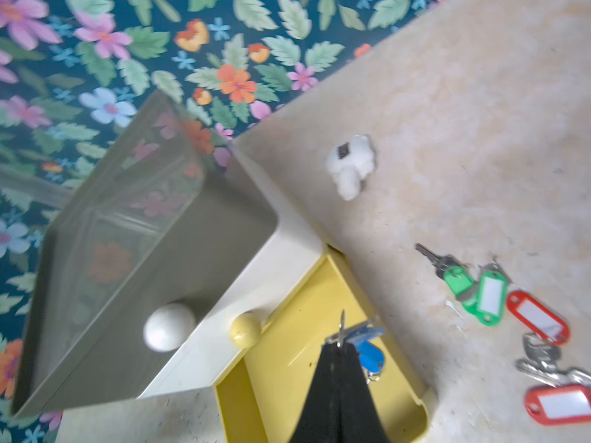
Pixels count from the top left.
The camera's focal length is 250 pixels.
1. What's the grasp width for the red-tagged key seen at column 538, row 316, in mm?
around 23 millimetres
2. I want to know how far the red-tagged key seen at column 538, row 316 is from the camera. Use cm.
around 21.7 centimetres
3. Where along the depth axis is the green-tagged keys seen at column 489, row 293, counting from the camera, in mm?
around 237 millimetres
